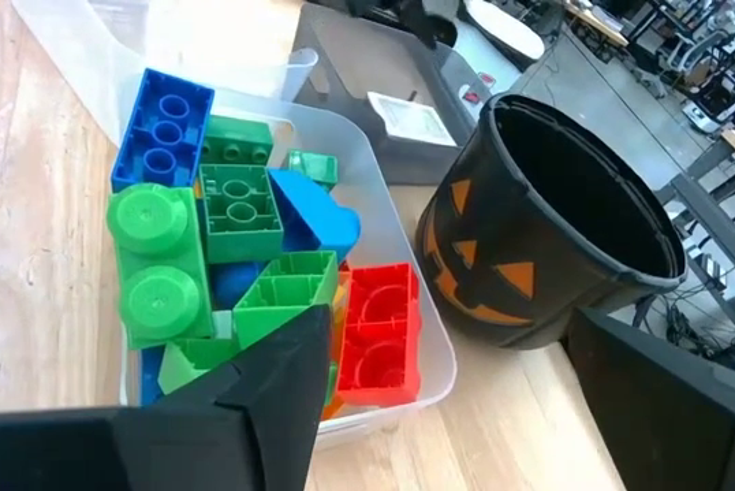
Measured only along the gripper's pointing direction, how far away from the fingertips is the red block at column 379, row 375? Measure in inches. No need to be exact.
2
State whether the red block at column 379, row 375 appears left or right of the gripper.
left
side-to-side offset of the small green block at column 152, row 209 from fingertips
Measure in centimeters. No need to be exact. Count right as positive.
-11
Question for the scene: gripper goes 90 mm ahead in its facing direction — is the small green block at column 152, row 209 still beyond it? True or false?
false
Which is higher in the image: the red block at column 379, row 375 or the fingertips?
the fingertips
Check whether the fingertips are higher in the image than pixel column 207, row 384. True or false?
true
